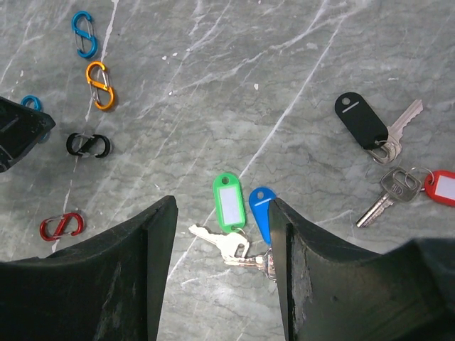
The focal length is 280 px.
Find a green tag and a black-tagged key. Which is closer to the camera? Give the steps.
Green tag: pixel (226, 185), depth ≈ 23.1 cm
Black-tagged key: pixel (367, 128), depth ≈ 20.6 cm
Compare the depths: 20.6 < 23.1
Closer: black-tagged key
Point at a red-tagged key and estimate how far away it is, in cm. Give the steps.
Position in the image: (439, 188)
Edges: (439, 170), (439, 202)
Size in pixels = 202 - 170 = 32 px
Real size ≈ 2.2 cm
Depth = focal length × real size / size in pixels = 280 × 2.2 / 32 = 19.2 cm
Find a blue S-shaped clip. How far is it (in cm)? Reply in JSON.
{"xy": [84, 14], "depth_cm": 28.3}
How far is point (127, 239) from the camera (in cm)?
8.9
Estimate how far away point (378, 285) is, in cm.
4.4
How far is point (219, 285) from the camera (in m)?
0.229
